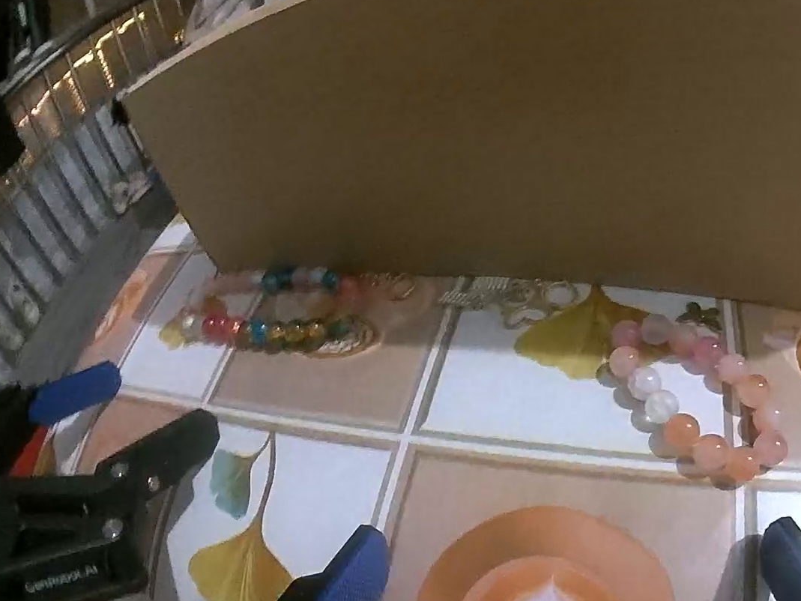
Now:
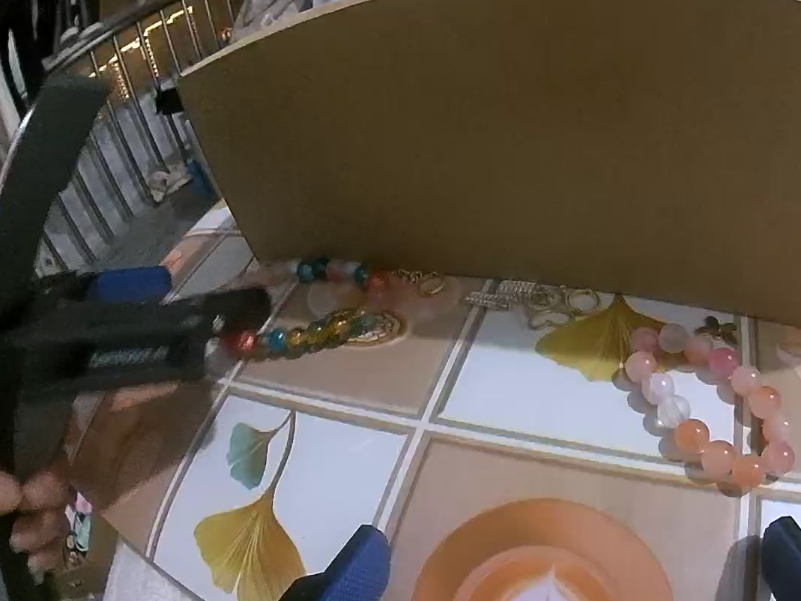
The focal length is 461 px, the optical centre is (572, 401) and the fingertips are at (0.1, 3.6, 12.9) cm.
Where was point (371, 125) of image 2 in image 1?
[326, 124]
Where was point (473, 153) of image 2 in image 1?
[437, 147]
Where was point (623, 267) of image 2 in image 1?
[601, 257]
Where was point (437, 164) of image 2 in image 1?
[399, 161]
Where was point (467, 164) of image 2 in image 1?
[430, 159]
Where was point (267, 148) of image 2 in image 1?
[221, 157]
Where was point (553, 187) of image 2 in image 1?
[523, 178]
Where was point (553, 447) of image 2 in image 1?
[541, 451]
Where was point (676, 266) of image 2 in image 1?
[656, 253]
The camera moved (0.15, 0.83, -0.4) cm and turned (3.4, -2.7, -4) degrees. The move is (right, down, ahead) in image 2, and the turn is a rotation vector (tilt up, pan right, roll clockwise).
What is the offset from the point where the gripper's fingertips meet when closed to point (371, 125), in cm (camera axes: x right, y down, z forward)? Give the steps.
Same point in image 1: (326, 124)
Lens distortion: too large to triangulate
Depth by eye ≈ 11.9 cm
Right of the camera ≈ -6.5 cm
Down from the camera ≈ -8.9 cm
Offset = (right, down, depth) − fingertips = (-6.5, -8.9, 11.9) − (0.1, 3.6, 12.9) = (-6.6, -12.5, -1.0) cm
Would closing now pinch that exact spot? no
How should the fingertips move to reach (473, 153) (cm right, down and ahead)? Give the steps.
Same point in image 1: (437, 147)
Lens distortion: too large to triangulate
Depth by eye ≈ 12.4 cm
Right of the camera ≈ -3.0 cm
Down from the camera ≈ -7.6 cm
Offset = (right, down, depth) − fingertips = (-3.0, -7.6, 12.4) − (0.1, 3.6, 12.9) = (-3.1, -11.2, -0.5) cm
Would closing now pinch that exact spot? no
